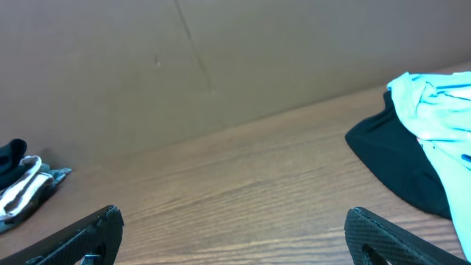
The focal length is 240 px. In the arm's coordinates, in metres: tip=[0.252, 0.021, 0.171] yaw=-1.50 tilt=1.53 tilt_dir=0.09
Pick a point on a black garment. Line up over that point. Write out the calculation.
Black garment: at (381, 142)
Going straight down, the gripper lands: below the image
Gap right in the image ≈ 0.183 m
Gap up in the image ≈ 0.259 m
Image right, in the arm's axes = (cos(yaw), sin(yaw)) = (cos(-1.50), sin(-1.50)) = (0.071, -0.997)
Image up, in the arm's axes = (-sin(yaw), cos(yaw)) = (0.997, 0.071)
Move = gap right · image right + gap up · image up = 0.183 · (0.071, -0.997) + 0.259 · (0.997, 0.071) = (0.271, -0.164) m
Goal = tip + move = (0.252, 0.021) + (0.271, -0.164) = (0.523, -0.143) m
Length of the move = √(0.271² + (-0.164)²) = 0.317 m
Lined up to begin with (within 0.02 m)? 0.317 ≥ 0.02, so no
